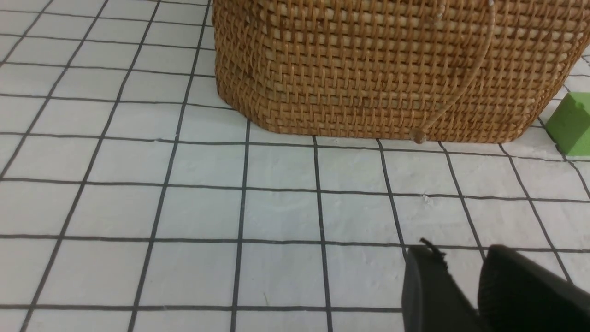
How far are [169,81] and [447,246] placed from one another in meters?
0.233

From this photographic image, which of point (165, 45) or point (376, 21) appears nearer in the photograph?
point (376, 21)

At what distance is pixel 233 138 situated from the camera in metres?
0.289

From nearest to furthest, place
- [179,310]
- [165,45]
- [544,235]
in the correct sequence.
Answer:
[179,310] → [544,235] → [165,45]

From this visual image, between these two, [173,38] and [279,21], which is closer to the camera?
[279,21]

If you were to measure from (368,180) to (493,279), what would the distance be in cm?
17.2

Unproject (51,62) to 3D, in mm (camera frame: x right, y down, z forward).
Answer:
(-191, -84, 325)

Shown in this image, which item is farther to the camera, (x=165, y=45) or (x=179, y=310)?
(x=165, y=45)

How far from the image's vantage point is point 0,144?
0.264 m

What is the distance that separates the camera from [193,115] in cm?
30.1

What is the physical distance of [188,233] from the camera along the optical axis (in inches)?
9.21

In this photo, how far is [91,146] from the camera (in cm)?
27.0

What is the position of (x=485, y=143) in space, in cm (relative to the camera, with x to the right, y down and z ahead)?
(14.0, -2.1, 31.1)

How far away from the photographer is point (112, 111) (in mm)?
294

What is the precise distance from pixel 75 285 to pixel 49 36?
240 mm

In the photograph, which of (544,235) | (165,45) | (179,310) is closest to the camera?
(179,310)

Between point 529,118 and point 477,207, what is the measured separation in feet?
0.280

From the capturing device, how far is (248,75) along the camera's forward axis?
0.903 ft

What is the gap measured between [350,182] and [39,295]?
182 mm

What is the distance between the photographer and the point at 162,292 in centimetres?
20.9

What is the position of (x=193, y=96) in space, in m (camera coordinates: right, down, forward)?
(-0.078, -0.057, 0.314)

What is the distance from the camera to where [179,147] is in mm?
278

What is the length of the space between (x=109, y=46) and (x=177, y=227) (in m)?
0.196
